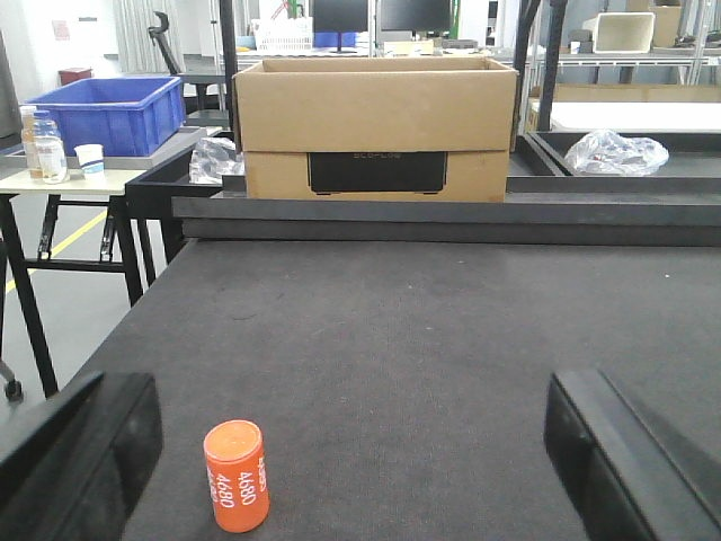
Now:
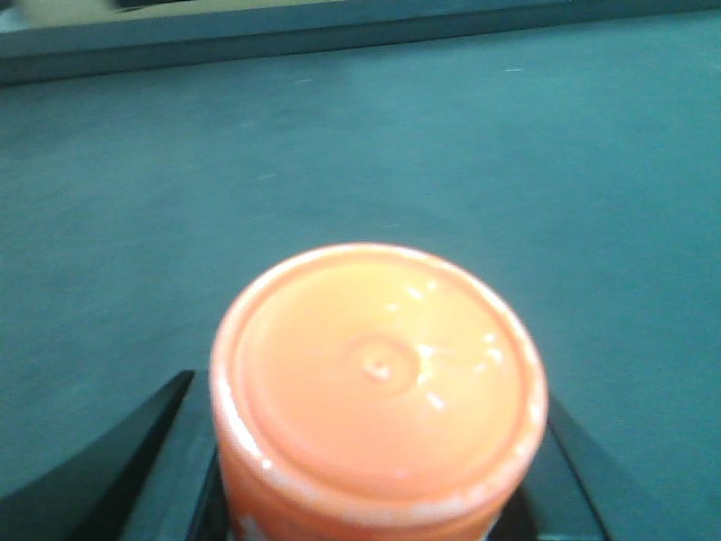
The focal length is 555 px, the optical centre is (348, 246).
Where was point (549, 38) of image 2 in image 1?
[638, 247]
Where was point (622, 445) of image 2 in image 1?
out of view
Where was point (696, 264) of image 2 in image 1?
out of view
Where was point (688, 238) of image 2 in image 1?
out of view
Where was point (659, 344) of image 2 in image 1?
out of view
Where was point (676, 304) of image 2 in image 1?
out of view
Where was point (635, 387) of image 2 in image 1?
out of view
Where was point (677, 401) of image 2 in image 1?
out of view
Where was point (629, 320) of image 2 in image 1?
out of view
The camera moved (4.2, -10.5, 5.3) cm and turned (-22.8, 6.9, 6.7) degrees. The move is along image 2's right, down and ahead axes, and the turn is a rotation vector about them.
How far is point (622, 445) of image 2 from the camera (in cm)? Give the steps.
Match in image 1: out of view, so can't triangulate
Depth ≈ 42.7 cm
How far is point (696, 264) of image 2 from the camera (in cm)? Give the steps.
Match in image 1: out of view, so can't triangulate
Depth ≈ 54.8 cm
